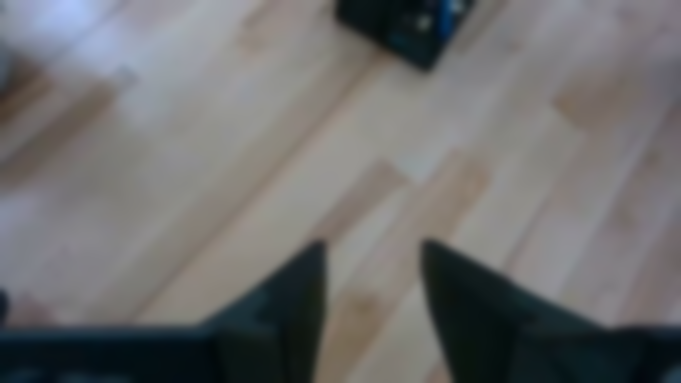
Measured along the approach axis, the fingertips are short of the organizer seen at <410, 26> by 0.251 m.
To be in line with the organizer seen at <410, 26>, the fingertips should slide 0.050 m to the right.
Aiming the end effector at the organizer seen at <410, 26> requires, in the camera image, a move up.
